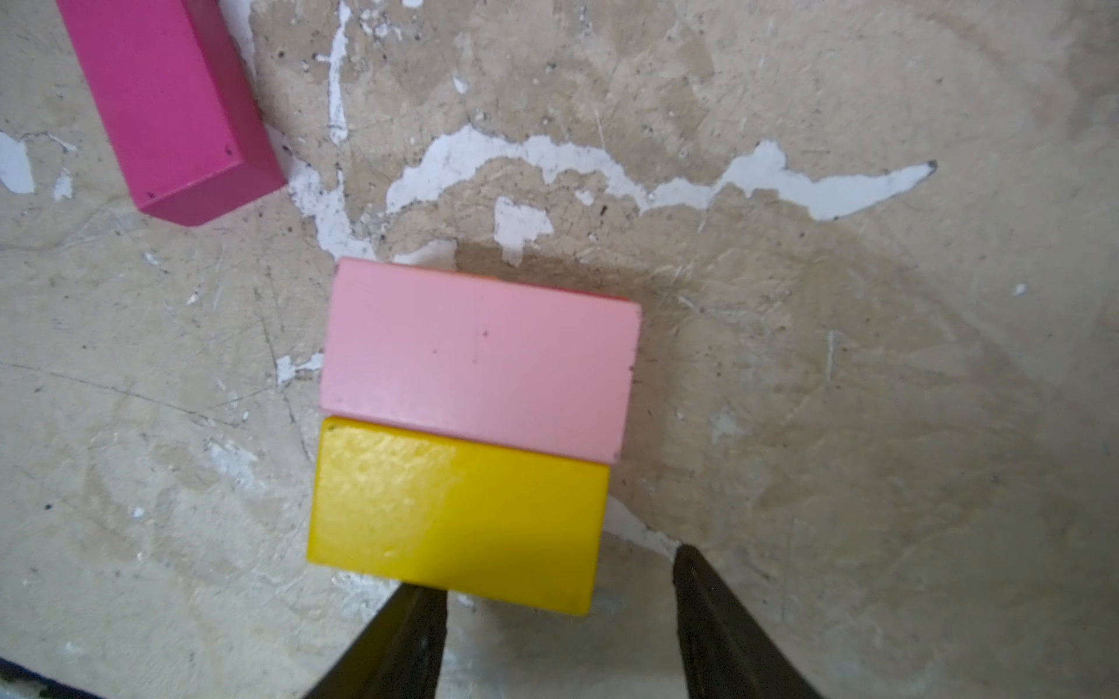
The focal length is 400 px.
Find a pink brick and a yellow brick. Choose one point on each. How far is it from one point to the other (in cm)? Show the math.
Pink brick: pixel (157, 54), depth ≈ 9.1 cm
Yellow brick: pixel (444, 513), depth ≈ 7.7 cm
Gap in the image plane ≈ 11.8 cm
Depth gap = 9.1 − 7.7 = 1.4 cm
Distance = √(gap in the image plane² + depth gap²) = √(11.8² + 1.4²) = 11.9 cm
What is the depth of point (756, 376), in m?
0.10
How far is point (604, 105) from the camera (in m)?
0.10
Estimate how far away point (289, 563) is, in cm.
10.9
